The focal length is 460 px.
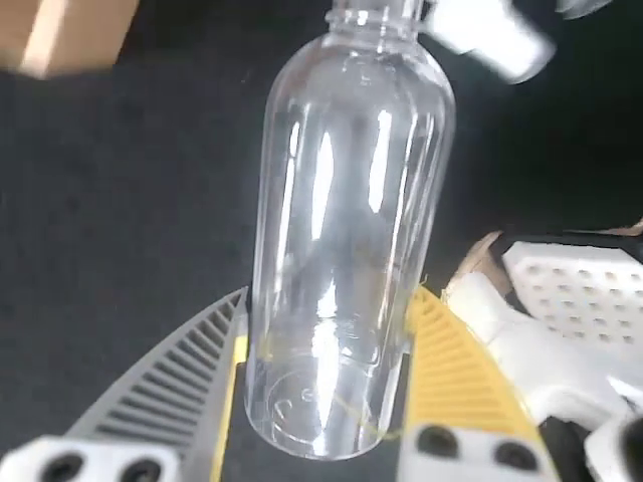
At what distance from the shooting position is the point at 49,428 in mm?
278

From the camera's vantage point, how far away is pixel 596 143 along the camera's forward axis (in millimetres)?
191

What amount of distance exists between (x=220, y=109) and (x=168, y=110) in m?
0.024

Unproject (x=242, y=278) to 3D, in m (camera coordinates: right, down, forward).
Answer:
(-0.034, 0.022, 0.229)

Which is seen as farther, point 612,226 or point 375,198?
point 612,226

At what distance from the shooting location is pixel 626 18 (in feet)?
0.567

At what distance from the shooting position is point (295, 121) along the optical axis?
116 mm

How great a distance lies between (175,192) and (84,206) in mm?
47

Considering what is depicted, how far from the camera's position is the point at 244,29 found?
189 mm

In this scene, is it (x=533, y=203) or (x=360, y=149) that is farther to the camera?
(x=533, y=203)

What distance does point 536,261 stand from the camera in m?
0.201

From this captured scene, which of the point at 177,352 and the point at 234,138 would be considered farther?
the point at 234,138

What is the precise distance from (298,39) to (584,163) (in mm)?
131

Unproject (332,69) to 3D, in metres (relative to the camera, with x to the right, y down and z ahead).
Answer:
(0.005, -0.041, 0.114)

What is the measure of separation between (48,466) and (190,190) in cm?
15.1

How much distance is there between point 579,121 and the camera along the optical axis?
188 mm

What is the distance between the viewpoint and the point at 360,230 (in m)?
0.122
